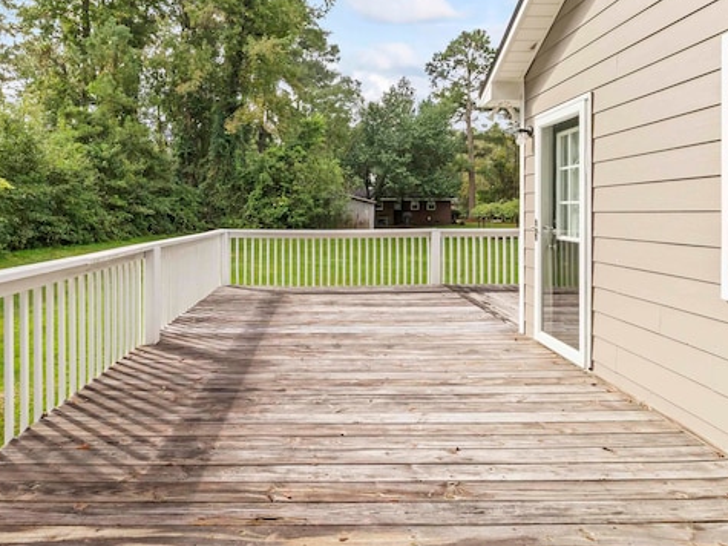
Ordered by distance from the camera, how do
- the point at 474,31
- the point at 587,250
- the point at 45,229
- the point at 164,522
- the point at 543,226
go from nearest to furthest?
the point at 164,522, the point at 587,250, the point at 543,226, the point at 45,229, the point at 474,31

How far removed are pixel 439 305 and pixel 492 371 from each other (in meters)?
2.83

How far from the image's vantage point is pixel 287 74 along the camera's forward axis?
19848 millimetres

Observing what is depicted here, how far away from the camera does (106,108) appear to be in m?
17.4

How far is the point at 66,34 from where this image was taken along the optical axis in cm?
1870

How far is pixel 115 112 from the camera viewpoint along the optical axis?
59.2 ft

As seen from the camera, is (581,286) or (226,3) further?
(226,3)

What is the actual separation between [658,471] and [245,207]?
17626 millimetres

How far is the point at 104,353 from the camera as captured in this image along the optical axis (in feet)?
12.5

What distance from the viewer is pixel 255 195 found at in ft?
62.0

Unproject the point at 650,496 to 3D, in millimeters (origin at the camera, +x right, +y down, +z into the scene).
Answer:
(1037, 807, 2206)

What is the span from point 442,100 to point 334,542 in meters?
32.1

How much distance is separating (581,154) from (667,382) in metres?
1.67

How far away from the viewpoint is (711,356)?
109 inches

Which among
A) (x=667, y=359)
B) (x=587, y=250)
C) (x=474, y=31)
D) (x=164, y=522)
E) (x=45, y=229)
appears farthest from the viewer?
(x=474, y=31)

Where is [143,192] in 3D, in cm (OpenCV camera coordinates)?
(-674, -246, 1772)

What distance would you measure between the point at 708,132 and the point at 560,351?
6.75 feet

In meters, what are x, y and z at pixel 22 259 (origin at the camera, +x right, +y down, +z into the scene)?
(-6.90, -0.27, 11.68)

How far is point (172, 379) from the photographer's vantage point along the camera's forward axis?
12.1 ft

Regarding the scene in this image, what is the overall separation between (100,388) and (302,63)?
26212mm

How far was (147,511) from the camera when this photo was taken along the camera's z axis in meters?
2.03

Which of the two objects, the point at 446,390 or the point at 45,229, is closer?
the point at 446,390

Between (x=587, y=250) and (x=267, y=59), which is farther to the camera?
(x=267, y=59)
